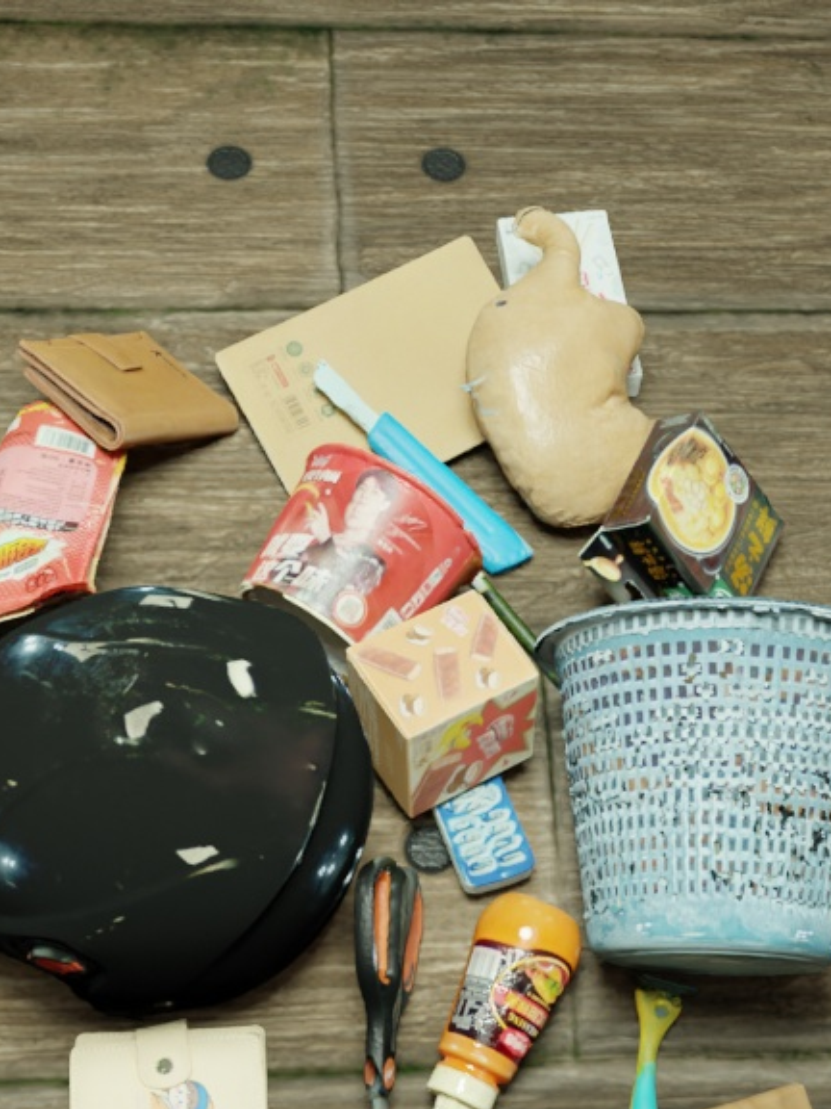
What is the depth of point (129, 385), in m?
1.194
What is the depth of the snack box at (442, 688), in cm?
110.1
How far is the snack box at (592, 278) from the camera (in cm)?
131.3
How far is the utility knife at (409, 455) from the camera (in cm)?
122.7
